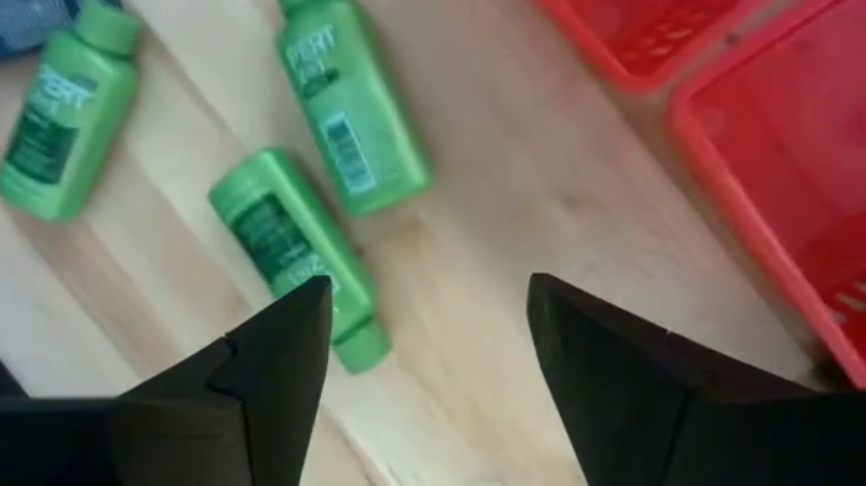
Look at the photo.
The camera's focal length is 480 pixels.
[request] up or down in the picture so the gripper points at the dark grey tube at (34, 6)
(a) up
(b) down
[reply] (a) up
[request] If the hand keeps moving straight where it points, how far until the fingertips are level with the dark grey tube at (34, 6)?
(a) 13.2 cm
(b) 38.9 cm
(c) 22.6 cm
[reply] (a) 13.2 cm
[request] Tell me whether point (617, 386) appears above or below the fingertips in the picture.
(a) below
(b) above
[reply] (a) below
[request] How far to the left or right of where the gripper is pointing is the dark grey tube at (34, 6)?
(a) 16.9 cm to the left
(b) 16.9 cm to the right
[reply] (a) 16.9 cm to the left
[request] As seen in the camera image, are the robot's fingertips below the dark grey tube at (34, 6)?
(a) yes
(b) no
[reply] (a) yes
